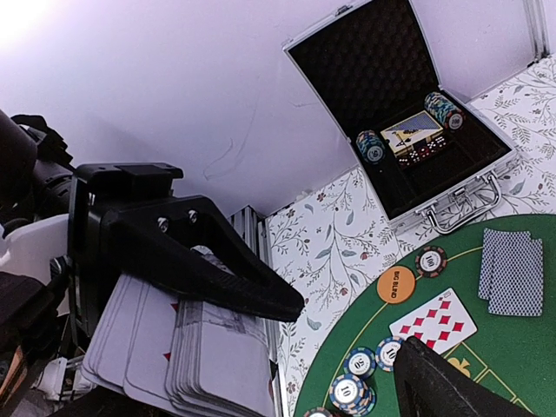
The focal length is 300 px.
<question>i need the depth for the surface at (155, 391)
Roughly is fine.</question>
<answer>~6 cm</answer>
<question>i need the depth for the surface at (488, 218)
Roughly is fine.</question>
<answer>~30 cm</answer>
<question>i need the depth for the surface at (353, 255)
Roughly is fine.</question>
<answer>~40 cm</answer>
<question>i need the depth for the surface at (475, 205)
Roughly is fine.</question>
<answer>~32 cm</answer>
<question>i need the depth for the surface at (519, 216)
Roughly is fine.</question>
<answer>~28 cm</answer>
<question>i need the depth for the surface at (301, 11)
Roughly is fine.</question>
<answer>~38 cm</answer>
